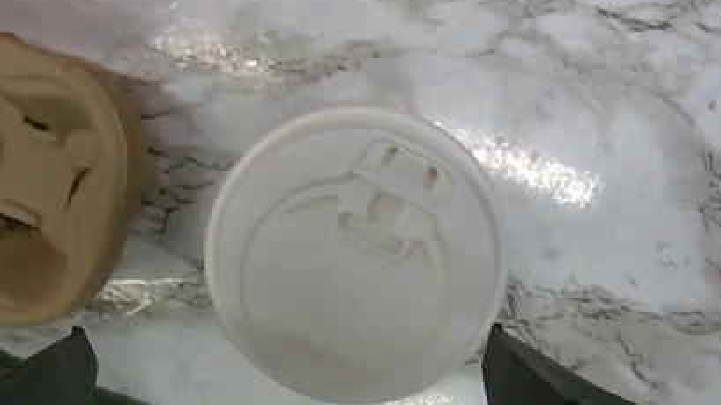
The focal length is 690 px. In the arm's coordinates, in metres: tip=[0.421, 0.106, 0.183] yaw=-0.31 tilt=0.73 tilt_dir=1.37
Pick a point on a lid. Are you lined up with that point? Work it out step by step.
Lid: pixel (355, 256)
Spot straight below the gripper: (311, 302)
Error right in the picture ~ 0.013 m
Error up in the picture ~ 0.014 m
Picture right, in the arm's axes = (cos(yaw), sin(yaw)) = (cos(-0.31), sin(-0.31)) = (0.952, -0.305)
Picture up, in the arm's axes = (-sin(yaw), cos(yaw)) = (0.305, 0.952)
Move = error right * picture right + error up * picture up = 0.013 * (0.952, -0.305) + 0.014 * (0.305, 0.952) = (0.017, 0.009) m
Target = tip + move = (0.421, 0.106) + (0.017, 0.009) = (0.438, 0.115) m
Distance to move = sqrt(0.017**2 + 0.009**2) = 0.019 m
Lined up (within 0.02 m)? 0.019 < 0.02, so yes
